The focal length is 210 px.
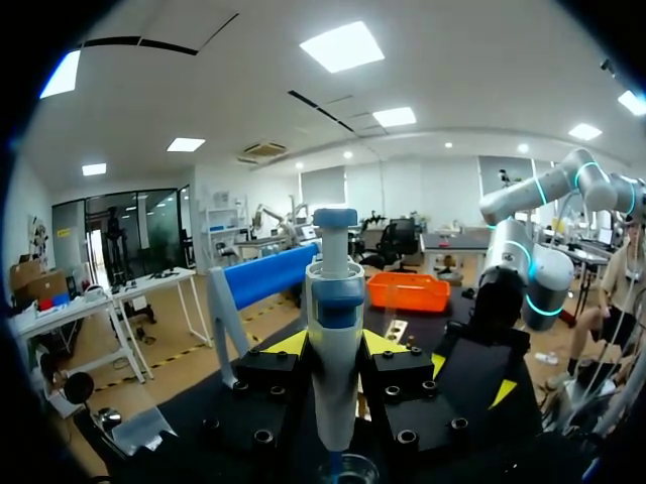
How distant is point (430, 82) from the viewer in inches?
66.80

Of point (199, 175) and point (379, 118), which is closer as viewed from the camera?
point (379, 118)

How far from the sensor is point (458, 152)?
13.493 feet

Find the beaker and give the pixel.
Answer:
[353,470]

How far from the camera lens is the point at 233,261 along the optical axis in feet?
14.293

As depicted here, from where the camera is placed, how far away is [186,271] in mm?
1528

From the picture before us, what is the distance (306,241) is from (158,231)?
4.460 metres

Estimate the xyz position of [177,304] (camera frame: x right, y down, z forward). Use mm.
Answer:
(-2434, 796, 2610)

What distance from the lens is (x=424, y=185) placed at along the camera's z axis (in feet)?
15.840

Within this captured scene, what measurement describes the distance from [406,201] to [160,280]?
205.79 inches

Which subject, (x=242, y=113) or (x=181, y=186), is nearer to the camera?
(x=242, y=113)

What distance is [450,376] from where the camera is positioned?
351 millimetres

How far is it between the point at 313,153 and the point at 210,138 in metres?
2.269

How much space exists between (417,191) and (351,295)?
551.1cm

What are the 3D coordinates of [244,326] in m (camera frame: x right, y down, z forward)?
(-0.972, 0.800, 2.099)

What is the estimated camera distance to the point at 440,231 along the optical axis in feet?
10.844

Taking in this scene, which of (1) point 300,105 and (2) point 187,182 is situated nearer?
(1) point 300,105

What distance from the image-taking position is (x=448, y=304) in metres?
0.700

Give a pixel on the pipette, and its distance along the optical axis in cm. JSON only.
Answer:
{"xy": [337, 343], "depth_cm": 8.1}
